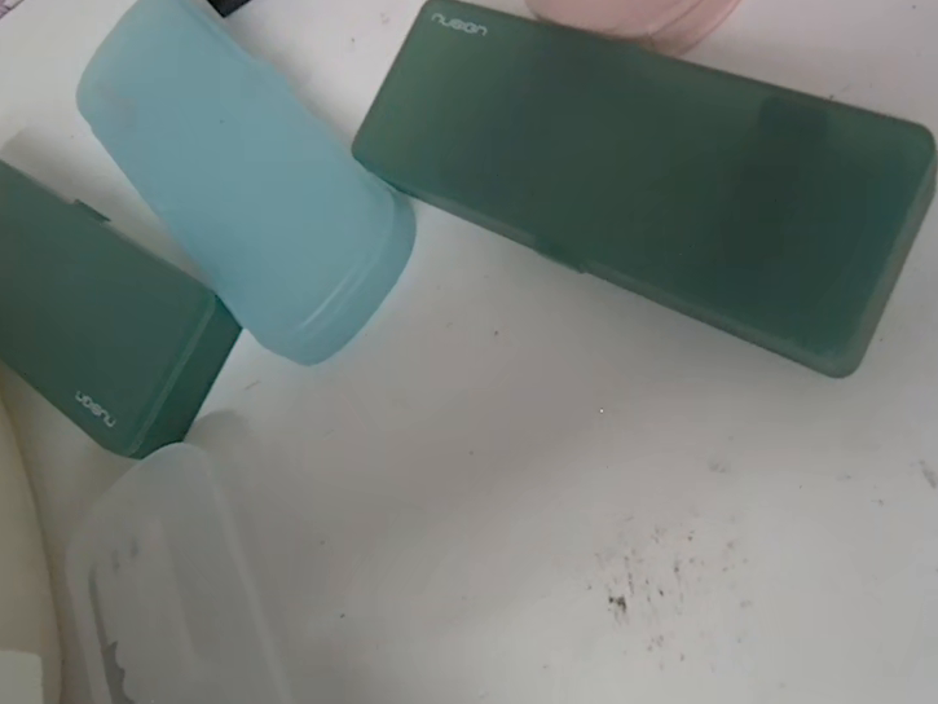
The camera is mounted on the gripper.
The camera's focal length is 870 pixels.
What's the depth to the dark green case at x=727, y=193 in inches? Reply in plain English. The dark green case at x=727, y=193 sits 10.2 inches from the camera.
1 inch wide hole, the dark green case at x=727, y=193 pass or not No.
